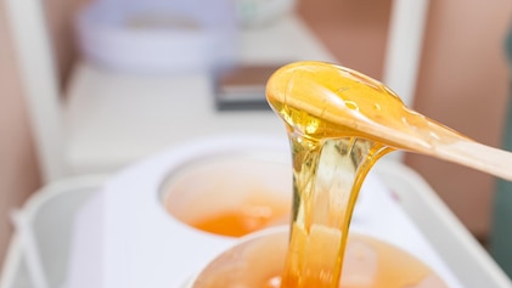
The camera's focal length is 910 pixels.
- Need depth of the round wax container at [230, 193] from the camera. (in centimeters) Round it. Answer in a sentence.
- The camera is 42 centimeters from the round wax container at [230, 193].
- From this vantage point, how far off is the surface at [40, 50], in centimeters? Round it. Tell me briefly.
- Close to 45 centimeters.
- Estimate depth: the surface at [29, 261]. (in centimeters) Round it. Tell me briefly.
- Roughly 42 centimeters.
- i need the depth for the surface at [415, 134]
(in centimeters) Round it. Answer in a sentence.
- It's about 29 centimeters away.
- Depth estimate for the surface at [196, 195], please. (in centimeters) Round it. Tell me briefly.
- 42 centimeters or so.
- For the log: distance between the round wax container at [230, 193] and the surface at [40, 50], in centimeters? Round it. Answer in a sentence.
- It comes to 12 centimeters.
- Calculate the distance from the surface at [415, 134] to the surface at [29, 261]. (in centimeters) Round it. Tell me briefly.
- Just about 21 centimeters.
